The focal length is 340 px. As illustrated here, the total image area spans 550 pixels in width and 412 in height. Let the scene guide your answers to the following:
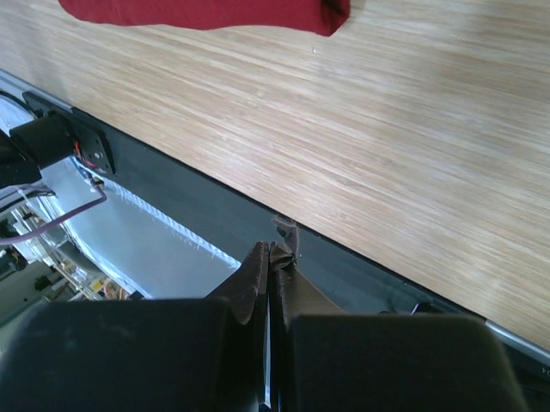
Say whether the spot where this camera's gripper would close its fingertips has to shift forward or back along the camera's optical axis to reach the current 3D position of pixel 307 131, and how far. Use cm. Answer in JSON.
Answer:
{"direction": "forward", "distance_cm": 8.6}

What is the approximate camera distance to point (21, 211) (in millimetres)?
1157

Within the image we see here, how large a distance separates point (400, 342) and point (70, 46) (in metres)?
0.444

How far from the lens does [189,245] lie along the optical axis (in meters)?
0.462

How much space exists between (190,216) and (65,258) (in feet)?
2.599

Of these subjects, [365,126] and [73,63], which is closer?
[365,126]

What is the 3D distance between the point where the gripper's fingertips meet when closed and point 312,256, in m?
0.170

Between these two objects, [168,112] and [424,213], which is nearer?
[424,213]

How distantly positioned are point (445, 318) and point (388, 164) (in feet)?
0.624

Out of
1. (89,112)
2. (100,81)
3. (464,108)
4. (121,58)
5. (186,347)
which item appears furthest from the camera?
(89,112)

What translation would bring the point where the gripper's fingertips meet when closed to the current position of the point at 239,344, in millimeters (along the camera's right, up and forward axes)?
(-2, -2, -102)

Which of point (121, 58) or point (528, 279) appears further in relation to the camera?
point (121, 58)

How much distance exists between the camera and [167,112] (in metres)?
0.324

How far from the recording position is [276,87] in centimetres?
23.0

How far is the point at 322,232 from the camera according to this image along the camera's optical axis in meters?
0.288

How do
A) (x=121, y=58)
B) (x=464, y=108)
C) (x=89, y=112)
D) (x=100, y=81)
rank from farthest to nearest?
(x=89, y=112)
(x=100, y=81)
(x=121, y=58)
(x=464, y=108)

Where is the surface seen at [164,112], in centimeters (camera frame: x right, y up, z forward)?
(-10.9, 9.0, 32.7)

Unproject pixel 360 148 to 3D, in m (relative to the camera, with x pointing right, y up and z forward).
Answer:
(0.055, 0.037, 0.218)

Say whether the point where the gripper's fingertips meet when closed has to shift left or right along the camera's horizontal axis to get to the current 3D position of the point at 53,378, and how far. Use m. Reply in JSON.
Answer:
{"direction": "left", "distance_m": 0.017}

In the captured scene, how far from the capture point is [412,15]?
15.8 cm

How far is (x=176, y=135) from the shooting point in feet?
1.106

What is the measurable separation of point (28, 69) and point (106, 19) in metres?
0.270

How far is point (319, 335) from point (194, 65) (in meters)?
0.272

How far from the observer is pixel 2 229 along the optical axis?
1174 millimetres

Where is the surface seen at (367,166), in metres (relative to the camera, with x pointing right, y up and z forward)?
(0.060, 0.026, 0.223)

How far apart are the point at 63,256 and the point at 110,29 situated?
0.916 metres

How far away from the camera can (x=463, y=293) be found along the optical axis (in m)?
0.235
